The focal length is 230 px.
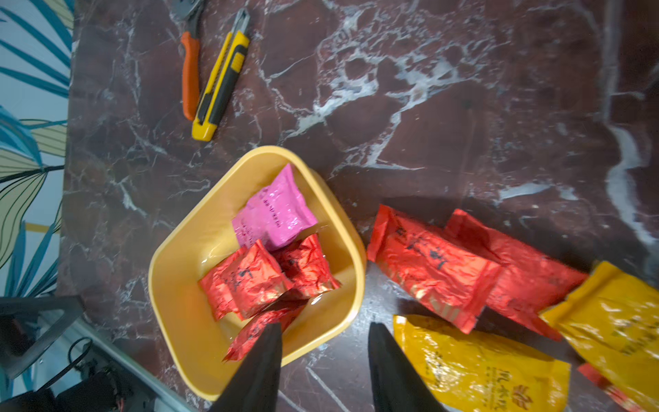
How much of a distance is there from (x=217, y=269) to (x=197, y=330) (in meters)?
0.077

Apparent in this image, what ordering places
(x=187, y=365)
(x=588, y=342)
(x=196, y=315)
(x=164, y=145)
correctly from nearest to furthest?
1. (x=588, y=342)
2. (x=187, y=365)
3. (x=196, y=315)
4. (x=164, y=145)

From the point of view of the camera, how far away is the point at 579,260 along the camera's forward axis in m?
0.176

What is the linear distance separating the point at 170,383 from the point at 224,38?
480mm

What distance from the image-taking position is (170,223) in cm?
35.4

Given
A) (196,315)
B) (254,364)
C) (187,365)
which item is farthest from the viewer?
(196,315)

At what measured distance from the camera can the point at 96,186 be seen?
0.431m

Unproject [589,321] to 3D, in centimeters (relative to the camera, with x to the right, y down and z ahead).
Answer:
(17.8, 7.4, 15.4)

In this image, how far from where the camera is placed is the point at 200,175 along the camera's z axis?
0.327 meters

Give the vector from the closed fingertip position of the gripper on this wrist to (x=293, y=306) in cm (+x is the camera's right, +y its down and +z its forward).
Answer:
(-3.0, 4.5, 13.3)

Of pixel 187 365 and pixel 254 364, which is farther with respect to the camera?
pixel 187 365

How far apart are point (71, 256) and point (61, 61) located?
0.385 metres

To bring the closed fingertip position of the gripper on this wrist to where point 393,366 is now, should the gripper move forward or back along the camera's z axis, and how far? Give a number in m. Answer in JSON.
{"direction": "back", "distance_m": 0.025}

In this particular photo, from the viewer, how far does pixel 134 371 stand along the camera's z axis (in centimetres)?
39.0

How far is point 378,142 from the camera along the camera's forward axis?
232 millimetres

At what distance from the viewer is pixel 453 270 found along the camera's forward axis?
6.78 inches

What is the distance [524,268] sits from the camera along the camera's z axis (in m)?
0.169

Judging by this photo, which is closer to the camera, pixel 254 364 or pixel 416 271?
pixel 254 364

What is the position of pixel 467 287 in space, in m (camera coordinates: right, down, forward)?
(0.105, 0.057, 0.168)

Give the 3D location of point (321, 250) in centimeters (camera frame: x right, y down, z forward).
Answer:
(-0.2, 4.2, 21.7)

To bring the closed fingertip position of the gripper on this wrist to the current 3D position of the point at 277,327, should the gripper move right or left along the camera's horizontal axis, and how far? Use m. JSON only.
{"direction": "left", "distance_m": 0.019}

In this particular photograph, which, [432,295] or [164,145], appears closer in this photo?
[432,295]

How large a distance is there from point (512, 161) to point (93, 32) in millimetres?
677

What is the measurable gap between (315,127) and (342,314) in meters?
0.179

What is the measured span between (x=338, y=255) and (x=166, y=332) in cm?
21.1

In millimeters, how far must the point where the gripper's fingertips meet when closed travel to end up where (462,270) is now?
124

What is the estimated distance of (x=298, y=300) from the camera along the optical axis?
0.786ft
